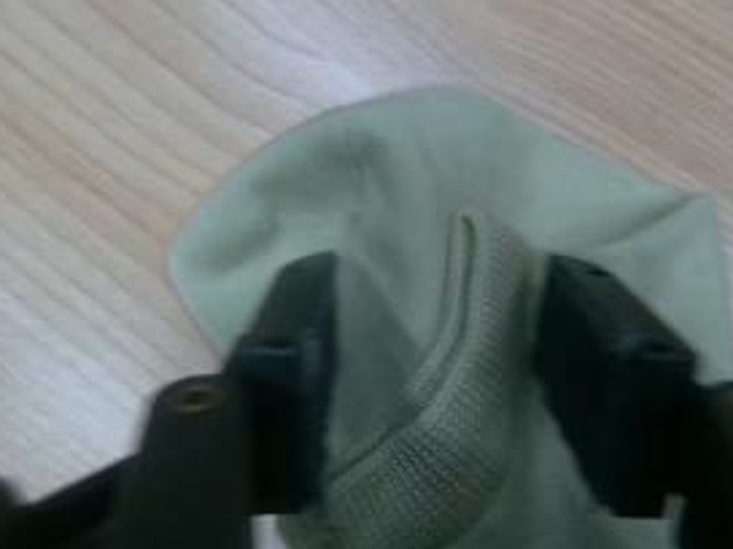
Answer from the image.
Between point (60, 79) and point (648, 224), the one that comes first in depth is point (648, 224).
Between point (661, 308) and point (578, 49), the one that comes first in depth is point (661, 308).
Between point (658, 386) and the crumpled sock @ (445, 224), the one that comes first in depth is point (658, 386).
